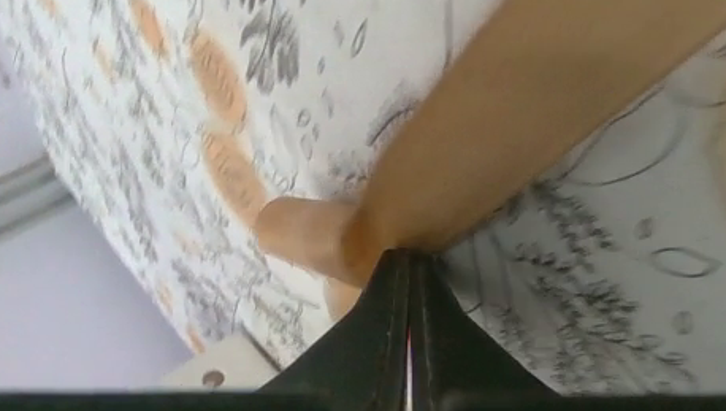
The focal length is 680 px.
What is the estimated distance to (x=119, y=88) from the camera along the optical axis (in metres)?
0.269

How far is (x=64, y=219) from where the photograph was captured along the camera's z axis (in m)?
0.545

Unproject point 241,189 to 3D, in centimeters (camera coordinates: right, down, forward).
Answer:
(-3.7, -0.5, 21.8)

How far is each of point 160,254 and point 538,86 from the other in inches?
11.85

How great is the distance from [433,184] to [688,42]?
0.198ft

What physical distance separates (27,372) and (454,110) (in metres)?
0.449

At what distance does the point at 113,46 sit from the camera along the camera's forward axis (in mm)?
250

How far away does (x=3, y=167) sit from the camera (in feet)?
1.712

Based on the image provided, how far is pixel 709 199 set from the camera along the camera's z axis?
83mm

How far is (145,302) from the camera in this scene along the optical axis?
50.9 cm

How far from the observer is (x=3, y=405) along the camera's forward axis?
35 mm

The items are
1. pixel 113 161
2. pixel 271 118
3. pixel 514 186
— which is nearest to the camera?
pixel 514 186

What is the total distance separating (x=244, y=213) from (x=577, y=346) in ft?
0.436

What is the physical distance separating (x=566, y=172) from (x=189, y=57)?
0.426ft

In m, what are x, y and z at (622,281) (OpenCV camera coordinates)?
(0.040, 0.012, 0.103)

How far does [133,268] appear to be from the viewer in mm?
452

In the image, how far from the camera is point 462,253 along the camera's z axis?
13.6 centimetres

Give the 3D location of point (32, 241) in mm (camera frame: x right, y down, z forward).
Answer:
(-244, 27, 531)

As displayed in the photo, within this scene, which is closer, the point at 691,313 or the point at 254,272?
the point at 691,313

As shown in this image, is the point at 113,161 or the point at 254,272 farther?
the point at 113,161

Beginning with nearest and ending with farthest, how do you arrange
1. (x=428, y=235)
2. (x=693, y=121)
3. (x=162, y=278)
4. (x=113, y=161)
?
(x=693, y=121) → (x=428, y=235) → (x=113, y=161) → (x=162, y=278)

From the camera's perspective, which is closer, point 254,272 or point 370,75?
point 370,75
